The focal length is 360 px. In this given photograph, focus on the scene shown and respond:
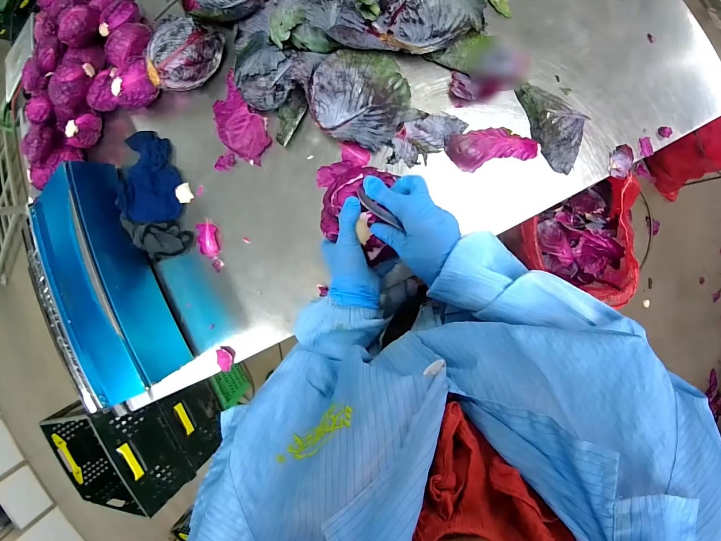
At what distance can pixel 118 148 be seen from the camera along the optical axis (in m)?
0.653

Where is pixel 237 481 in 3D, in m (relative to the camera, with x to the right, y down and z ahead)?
(-0.086, 0.145, 0.202)

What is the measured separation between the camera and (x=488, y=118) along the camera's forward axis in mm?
487

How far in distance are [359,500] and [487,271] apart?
277 millimetres

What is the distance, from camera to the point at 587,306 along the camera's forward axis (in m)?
0.354

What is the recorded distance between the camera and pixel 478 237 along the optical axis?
0.406m

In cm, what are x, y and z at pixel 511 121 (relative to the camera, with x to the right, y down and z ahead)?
(23.2, -23.2, 47.8)

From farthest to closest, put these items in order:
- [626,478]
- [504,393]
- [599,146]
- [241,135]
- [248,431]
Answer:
[241,135], [599,146], [248,431], [504,393], [626,478]

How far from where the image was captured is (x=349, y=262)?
409 mm

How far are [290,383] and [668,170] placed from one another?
4.223 ft

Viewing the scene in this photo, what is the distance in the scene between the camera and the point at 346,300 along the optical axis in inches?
15.52

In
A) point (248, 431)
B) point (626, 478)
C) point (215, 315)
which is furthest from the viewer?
point (215, 315)

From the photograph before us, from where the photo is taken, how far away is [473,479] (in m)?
0.165

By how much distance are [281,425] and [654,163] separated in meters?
1.354

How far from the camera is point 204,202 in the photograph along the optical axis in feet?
2.019

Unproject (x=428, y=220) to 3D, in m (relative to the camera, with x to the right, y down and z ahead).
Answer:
(0.073, -0.054, 0.376)

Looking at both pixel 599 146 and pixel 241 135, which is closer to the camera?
pixel 599 146

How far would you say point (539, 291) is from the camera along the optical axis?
36.2 centimetres

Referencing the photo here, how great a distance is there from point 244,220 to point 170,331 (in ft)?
0.896

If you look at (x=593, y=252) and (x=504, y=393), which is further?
(x=593, y=252)

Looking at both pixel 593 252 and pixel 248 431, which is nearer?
pixel 248 431

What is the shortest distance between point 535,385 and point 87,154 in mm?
1016

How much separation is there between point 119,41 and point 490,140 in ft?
2.442
